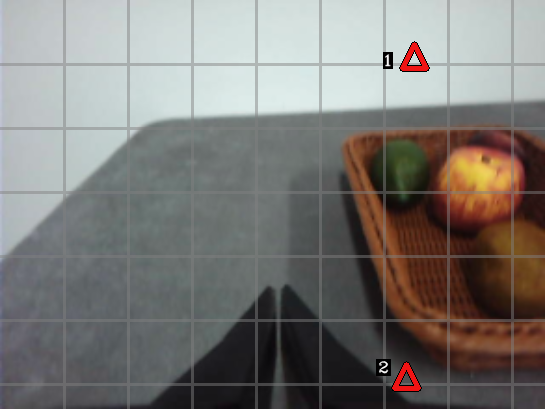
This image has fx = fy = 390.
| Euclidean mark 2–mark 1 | 0.570 m. |
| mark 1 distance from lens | 0.657 m. |
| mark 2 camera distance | 0.239 m. |
